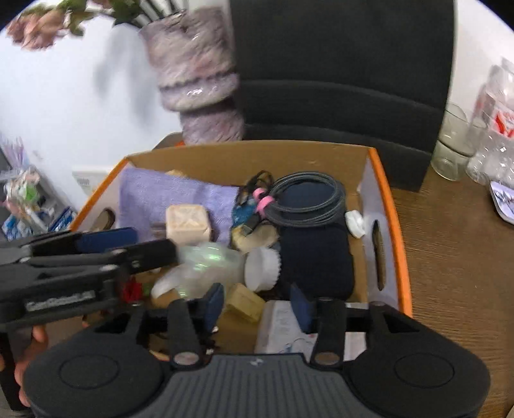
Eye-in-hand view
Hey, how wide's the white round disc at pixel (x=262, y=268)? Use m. 0.03 m, roughly.
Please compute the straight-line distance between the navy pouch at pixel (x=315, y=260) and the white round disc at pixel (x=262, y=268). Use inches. Approximately 2 in.
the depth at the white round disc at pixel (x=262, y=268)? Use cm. I'd say 19 cm.
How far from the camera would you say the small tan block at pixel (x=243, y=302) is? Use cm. 18 cm from the camera.
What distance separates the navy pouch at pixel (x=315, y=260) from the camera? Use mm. It's about 197 mm away.
